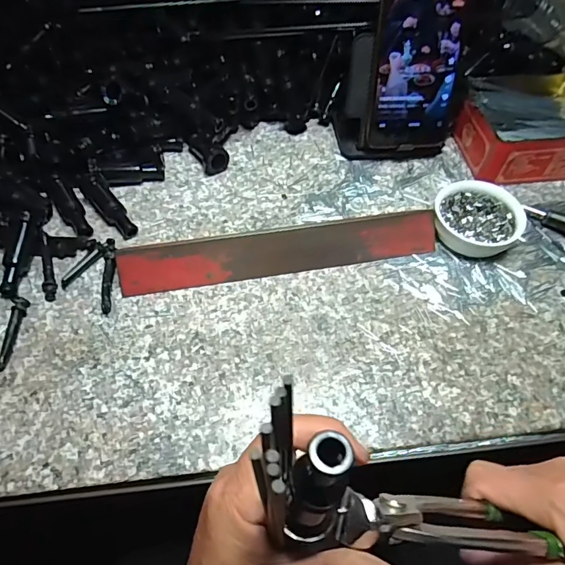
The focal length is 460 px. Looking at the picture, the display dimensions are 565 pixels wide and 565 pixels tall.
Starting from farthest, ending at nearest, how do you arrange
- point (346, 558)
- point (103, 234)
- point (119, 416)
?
point (103, 234) > point (119, 416) > point (346, 558)

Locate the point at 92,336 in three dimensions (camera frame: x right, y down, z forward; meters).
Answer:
(-0.142, 0.040, 0.340)

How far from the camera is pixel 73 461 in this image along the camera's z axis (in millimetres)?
285

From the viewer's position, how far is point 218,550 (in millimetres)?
179

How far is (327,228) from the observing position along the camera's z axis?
38.5 centimetres

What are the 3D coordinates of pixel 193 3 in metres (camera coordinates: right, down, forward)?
(-0.087, -0.271, 0.472)

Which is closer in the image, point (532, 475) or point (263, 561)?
point (263, 561)

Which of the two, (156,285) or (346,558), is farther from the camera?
(156,285)

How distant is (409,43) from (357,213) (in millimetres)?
148

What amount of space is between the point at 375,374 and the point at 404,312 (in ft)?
0.203

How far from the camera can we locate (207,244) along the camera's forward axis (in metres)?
0.367

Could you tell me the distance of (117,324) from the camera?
1.138 feet

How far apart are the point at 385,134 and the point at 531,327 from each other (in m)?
0.218

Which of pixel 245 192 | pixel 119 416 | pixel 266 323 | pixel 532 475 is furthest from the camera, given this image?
pixel 245 192

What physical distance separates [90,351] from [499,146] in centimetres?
38.9

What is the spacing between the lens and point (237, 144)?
1.581ft

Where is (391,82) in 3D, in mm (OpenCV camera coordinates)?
(97, -177, 432)

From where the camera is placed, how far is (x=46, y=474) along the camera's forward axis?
0.916 feet

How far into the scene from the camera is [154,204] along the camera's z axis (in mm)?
425

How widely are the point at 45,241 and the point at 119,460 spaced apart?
0.626 ft

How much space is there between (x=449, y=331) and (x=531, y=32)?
1.486 ft

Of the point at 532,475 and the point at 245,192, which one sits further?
the point at 245,192

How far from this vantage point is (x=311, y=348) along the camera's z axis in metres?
0.342
